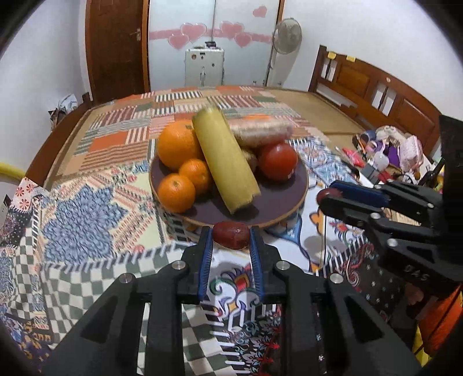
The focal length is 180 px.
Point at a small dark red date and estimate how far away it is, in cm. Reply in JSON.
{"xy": [231, 240], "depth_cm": 11.4}
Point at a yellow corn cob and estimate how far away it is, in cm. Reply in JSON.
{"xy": [226, 162], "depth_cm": 16.2}
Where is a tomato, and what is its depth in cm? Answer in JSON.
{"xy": [278, 162], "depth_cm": 19.4}
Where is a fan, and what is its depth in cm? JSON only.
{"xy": [286, 38], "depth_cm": 120.4}
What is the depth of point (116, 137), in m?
0.616
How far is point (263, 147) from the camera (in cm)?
20.1
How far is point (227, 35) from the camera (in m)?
1.465
